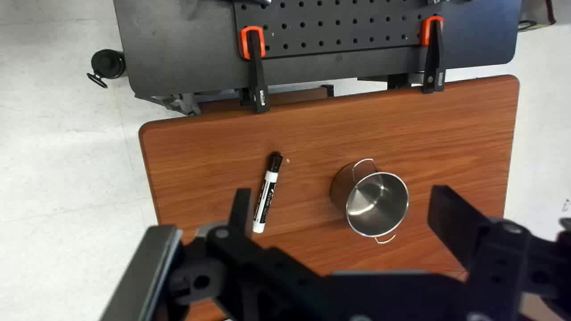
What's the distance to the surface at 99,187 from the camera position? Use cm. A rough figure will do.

117

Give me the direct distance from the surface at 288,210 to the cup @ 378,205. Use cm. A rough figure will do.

15

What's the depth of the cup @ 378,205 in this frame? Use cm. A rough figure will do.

53

